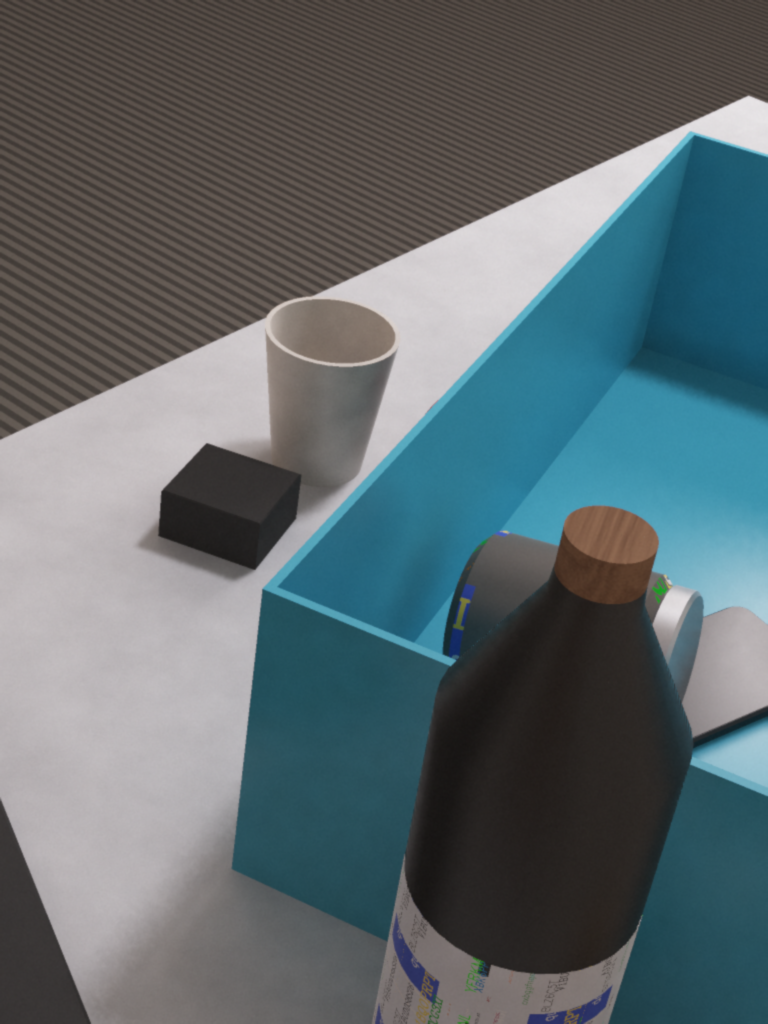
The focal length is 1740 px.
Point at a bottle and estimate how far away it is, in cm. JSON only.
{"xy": [542, 799], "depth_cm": 55.0}
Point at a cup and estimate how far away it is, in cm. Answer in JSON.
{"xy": [324, 394], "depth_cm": 103.1}
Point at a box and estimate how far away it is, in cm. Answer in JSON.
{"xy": [229, 505], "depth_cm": 99.6}
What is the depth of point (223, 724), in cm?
89.9
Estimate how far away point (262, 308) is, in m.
2.644
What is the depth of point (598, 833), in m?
0.556
